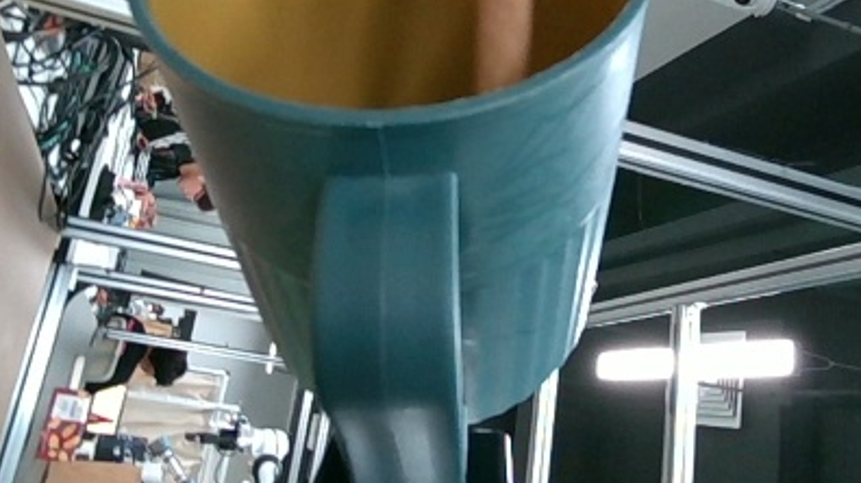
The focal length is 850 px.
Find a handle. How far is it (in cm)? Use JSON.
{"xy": [388, 360], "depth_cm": 8.8}
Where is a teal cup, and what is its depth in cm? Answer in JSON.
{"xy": [412, 218], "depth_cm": 9.1}
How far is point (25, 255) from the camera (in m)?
1.442
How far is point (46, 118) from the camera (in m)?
1.305
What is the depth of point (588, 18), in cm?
13.1
